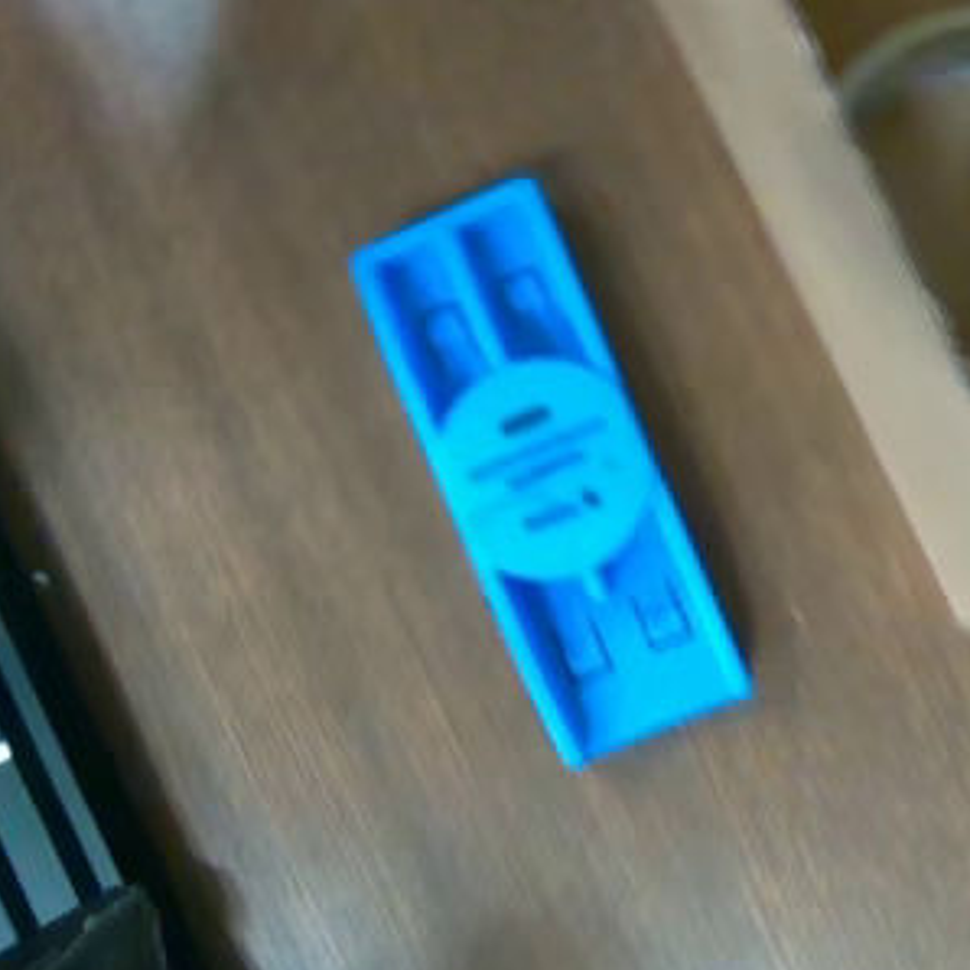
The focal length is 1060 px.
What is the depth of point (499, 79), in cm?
29.1
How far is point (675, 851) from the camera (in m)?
0.286
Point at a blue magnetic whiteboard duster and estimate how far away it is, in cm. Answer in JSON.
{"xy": [473, 294], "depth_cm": 27.6}
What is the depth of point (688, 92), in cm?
28.8
